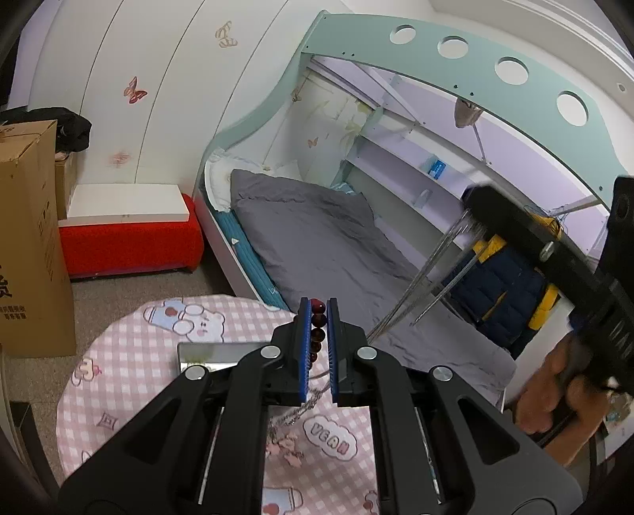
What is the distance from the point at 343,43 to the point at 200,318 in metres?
1.224

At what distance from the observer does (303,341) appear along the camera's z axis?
87mm

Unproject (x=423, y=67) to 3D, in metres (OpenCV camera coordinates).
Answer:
(0.375, -0.629, 0.645)

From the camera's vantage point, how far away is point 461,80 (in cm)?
56.7

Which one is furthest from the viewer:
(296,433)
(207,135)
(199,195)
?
(199,195)

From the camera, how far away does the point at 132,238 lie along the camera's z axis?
0.851 metres

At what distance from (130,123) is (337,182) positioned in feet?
5.348

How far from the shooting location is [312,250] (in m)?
1.079

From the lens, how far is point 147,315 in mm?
295

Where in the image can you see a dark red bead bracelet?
(318,325)

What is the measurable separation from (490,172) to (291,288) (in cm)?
142.8

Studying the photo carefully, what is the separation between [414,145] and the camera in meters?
1.585

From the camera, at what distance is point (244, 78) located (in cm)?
103.4

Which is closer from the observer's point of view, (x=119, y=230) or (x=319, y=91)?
(x=119, y=230)

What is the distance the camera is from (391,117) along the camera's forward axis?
1714 mm

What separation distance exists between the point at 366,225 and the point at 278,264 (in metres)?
0.902

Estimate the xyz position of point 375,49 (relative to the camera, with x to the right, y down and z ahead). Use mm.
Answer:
(239, -811, 760)

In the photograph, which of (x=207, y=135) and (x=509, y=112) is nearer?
(x=509, y=112)

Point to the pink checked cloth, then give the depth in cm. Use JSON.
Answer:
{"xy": [131, 357], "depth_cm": 23.2}

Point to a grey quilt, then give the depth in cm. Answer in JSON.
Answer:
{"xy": [329, 246], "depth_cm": 117.9}
